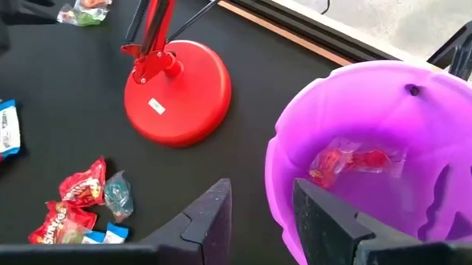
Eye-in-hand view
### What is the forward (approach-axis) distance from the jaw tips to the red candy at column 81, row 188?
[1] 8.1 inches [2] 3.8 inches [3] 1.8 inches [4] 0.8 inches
[1]

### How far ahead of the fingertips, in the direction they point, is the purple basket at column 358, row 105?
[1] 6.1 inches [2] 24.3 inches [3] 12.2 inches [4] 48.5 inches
[1]

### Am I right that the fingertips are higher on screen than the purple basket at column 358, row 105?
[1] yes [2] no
[2]

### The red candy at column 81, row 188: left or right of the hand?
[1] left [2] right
[1]

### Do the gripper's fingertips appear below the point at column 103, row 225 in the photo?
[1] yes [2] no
[2]

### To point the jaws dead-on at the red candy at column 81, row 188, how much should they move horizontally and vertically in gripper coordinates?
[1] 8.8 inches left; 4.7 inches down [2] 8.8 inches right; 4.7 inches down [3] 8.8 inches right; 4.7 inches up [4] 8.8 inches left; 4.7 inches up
[1]

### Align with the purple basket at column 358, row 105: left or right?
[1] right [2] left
[1]

